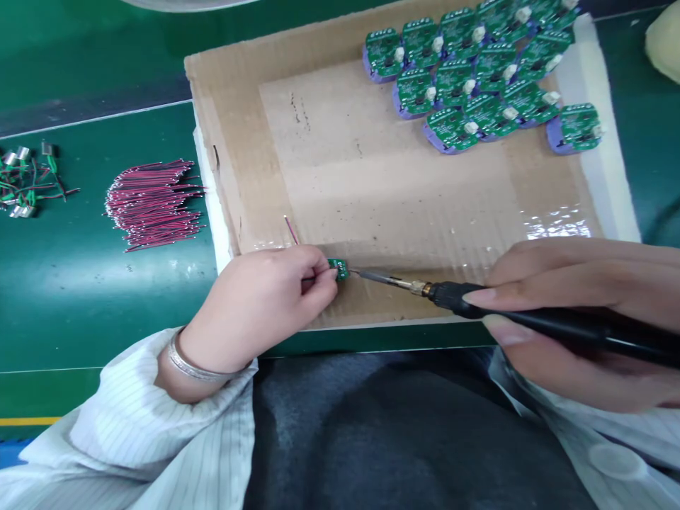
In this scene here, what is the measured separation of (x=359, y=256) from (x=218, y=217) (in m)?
0.145

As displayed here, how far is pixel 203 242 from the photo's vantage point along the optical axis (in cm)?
20.2

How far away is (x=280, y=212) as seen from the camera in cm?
20.2

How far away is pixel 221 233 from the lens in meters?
0.199

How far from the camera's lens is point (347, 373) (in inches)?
7.72

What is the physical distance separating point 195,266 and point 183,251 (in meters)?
0.024

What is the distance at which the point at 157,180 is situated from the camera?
7.08 inches

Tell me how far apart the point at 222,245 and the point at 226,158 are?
112mm

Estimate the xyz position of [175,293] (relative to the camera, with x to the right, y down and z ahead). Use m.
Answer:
(-0.171, 0.053, 0.201)

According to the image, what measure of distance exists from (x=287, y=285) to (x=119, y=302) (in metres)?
0.219

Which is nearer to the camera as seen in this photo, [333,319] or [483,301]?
[483,301]

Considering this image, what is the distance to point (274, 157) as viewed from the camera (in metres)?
0.198

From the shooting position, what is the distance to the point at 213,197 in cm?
19.7

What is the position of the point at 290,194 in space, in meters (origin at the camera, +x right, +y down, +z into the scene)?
(-0.047, -0.077, 0.202)

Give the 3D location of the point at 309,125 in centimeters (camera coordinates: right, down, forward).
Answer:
(-2.9, -16.1, 20.1)

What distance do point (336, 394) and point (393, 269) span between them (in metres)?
0.139

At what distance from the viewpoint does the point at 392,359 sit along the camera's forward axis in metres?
0.236

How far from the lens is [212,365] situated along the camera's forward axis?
0.120 m

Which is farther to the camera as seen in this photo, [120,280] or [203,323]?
[120,280]

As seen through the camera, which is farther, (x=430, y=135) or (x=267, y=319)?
(x=430, y=135)

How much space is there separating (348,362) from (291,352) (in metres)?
0.056
